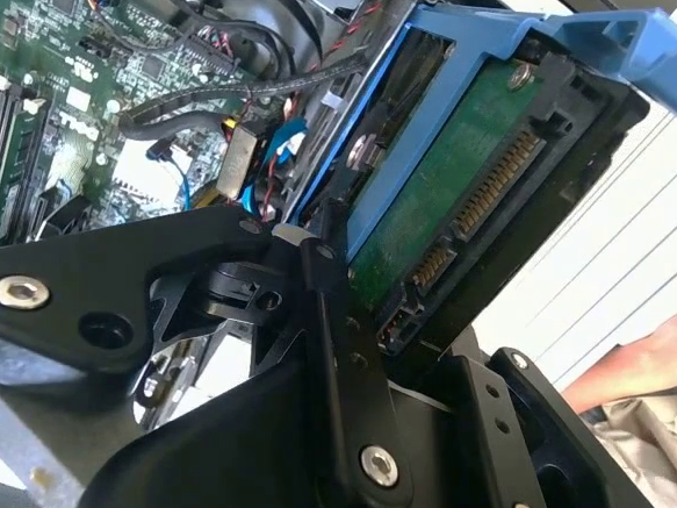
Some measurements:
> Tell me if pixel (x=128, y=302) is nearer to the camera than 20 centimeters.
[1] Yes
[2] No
1
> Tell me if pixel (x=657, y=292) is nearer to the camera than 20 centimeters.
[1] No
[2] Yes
1
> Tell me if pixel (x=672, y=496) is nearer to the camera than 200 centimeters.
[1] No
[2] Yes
2
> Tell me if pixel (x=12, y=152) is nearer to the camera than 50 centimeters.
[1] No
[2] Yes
2
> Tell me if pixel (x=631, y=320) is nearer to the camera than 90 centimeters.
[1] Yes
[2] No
1
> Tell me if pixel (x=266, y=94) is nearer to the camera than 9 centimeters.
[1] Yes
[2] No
2
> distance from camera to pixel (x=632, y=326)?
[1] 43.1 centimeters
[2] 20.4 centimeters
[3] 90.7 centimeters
1
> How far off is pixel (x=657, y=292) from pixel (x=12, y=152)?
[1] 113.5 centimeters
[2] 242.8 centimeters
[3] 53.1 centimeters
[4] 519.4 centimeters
3
